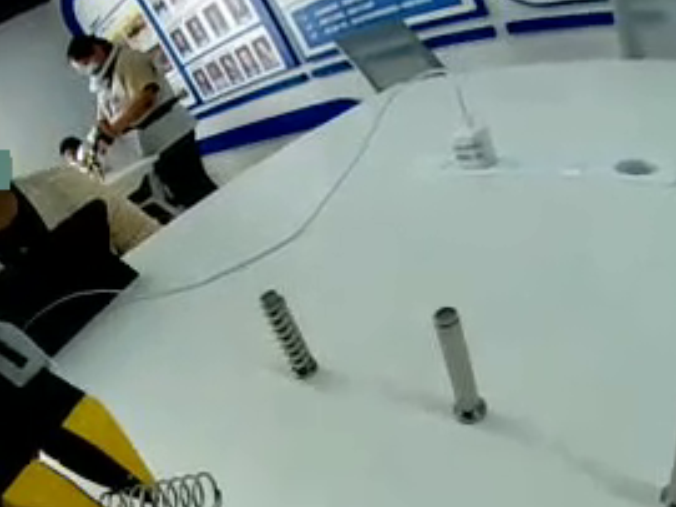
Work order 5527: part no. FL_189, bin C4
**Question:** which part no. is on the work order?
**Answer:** The part number is FL_189.

**Question:** Who's closer to the camera, the spot at (435,6) or the pins @ (455,360)? Answer in a sentence.
**Answer:** The pins @ (455,360) are nearer.

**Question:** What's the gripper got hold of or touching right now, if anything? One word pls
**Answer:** Spring

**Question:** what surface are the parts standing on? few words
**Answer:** A white tabletop

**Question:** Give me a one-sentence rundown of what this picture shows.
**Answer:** A black and yellow gripper is at a coiled spring on a white table, with a metal pin and another pin with a spring around it standing nearby and people in the background.

